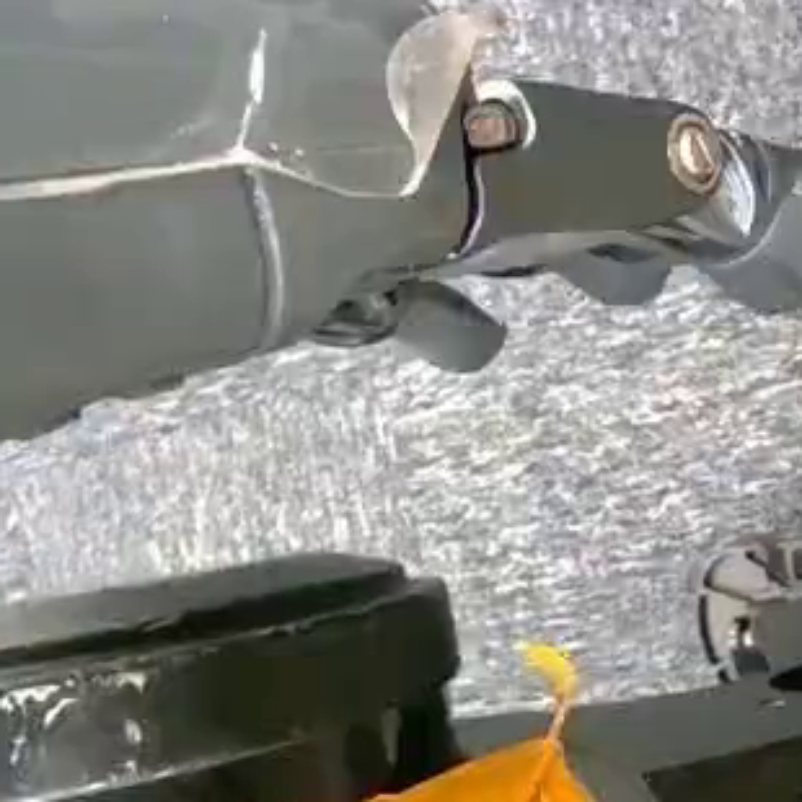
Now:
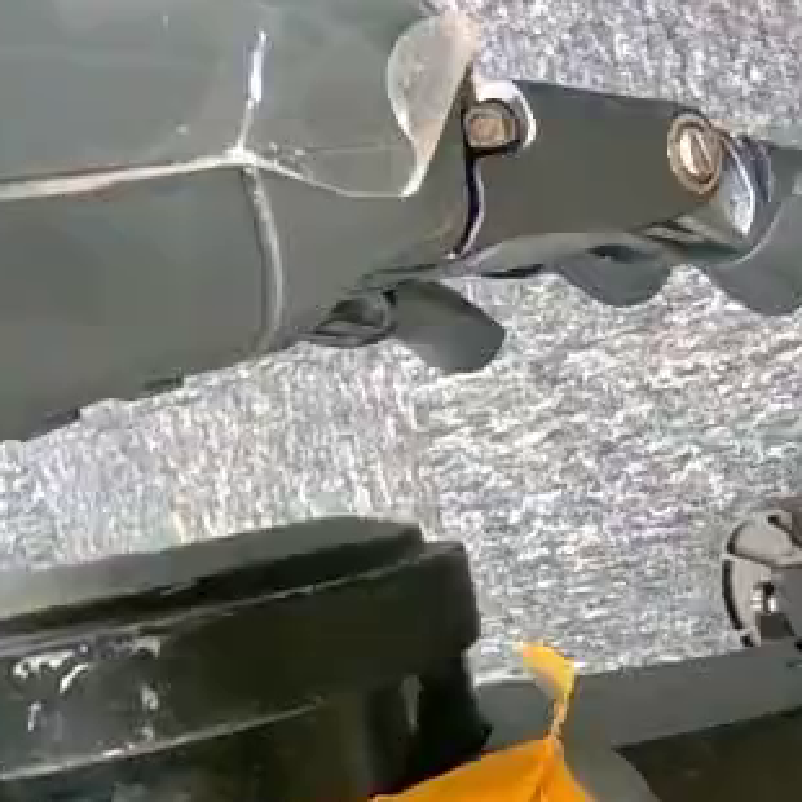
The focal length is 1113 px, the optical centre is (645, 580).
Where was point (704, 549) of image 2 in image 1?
[681, 583]
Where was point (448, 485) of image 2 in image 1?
[427, 516]
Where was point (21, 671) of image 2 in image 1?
[7, 704]
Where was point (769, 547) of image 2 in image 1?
[746, 582]
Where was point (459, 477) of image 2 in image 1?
[438, 508]
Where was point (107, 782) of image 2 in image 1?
out of view
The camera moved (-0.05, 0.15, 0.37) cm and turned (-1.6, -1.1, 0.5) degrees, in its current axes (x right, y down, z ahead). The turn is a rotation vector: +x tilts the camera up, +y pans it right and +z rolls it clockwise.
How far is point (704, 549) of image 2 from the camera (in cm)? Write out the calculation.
Match in image 1: (681, 583)
Lens distortion: small
Corrected for the turn = (681, 583) rotated by (1.6, 1.1, -0.5) degrees = (702, 551)
Disparity in x = 702 - 704 = -2 px, too small to triangulate
Estimated depth ≈ 66.1 cm
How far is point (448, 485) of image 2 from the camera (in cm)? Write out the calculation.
Match in image 1: (427, 516)
Lens distortion: small
Corrected for the turn = (427, 516) rotated by (1.6, 1.1, -0.5) degrees = (448, 487)
Disparity in y = 487 - 485 = 2 px, too small to triangulate
Estimated depth ≈ 74.1 cm
